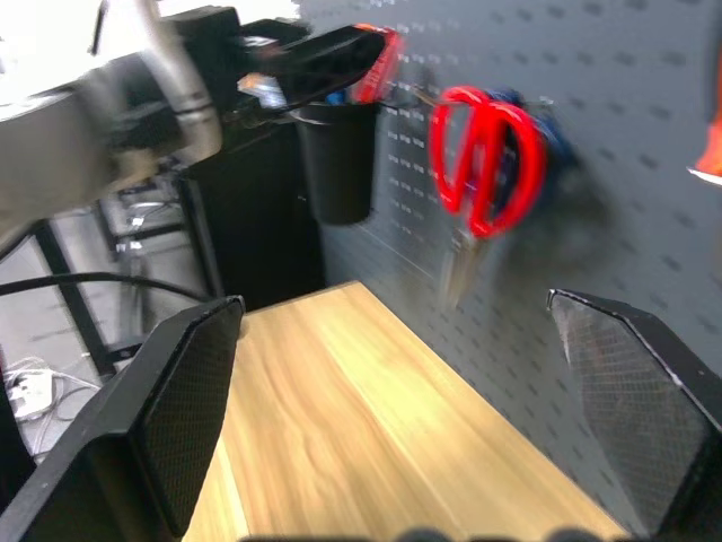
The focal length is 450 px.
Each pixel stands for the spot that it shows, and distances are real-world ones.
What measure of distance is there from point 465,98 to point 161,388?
10.16 inches

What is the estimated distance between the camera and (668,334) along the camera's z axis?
74 mm

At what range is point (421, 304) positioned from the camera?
49.5 centimetres

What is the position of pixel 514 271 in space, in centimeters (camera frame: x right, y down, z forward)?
(11.9, 0.1, 33.3)

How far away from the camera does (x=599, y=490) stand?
0.323 meters

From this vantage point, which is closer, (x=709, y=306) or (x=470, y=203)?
(x=709, y=306)

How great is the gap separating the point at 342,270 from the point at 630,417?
0.641 m

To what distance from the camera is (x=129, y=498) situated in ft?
0.209

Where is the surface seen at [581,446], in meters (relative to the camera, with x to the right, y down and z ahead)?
(0.167, 0.131, 0.327)

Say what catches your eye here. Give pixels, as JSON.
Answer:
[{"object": "black cup", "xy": [335, 157]}]

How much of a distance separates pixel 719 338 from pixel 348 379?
1.082 feet

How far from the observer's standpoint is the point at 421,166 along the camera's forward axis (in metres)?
0.407

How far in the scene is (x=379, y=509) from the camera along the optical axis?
0.339m

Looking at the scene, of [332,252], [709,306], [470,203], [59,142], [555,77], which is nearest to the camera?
[59,142]

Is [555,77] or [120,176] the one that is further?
[555,77]

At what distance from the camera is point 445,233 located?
1.335ft

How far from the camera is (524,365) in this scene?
360mm

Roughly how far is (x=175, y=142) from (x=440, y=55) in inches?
9.13
